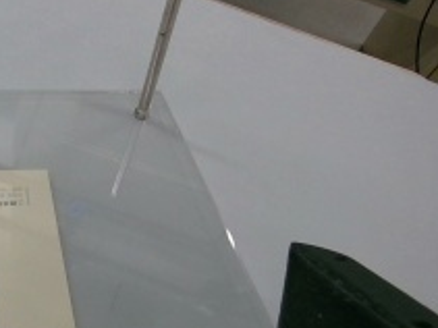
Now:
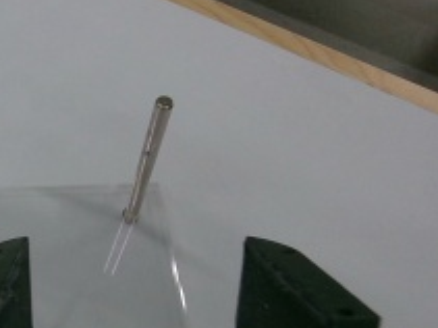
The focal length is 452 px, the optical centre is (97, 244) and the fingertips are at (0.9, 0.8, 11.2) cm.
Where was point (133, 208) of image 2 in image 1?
[144, 102]
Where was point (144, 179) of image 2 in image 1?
[157, 66]
